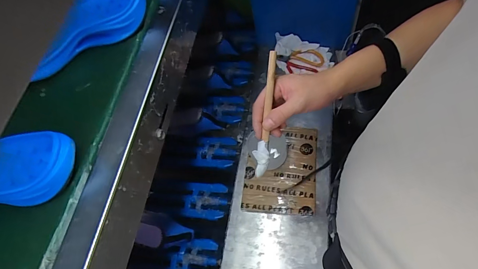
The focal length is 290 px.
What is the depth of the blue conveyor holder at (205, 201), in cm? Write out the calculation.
Edge pixels: (183, 201), (229, 201)
Actual size ≈ 12.2 cm
Size in pixels = 229 - 183 = 46 px
Depth = focal length · actual size / size in pixels = 290 · 12.2 / 46 = 76.9 cm
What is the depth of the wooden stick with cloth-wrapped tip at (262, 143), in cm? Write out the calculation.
Edge pixels: (270, 50), (261, 176)
Actual size ≈ 17.9 cm
Size in pixels = √((270 - 261)² + (176 - 50)²) = 126 px
Depth = focal length · actual size / size in pixels = 290 · 17.9 / 126 = 41.2 cm
